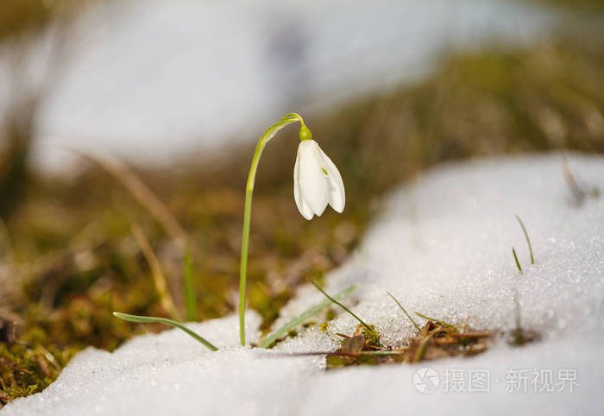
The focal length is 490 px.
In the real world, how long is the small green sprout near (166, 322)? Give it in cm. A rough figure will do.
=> 3 cm
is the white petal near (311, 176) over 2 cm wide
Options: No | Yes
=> No
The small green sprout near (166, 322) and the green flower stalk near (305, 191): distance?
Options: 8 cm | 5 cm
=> 5 cm
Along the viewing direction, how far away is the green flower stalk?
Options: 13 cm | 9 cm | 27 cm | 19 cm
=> 13 cm
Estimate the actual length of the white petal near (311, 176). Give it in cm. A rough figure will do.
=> 2 cm
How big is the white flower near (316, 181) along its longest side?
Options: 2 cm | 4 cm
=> 2 cm
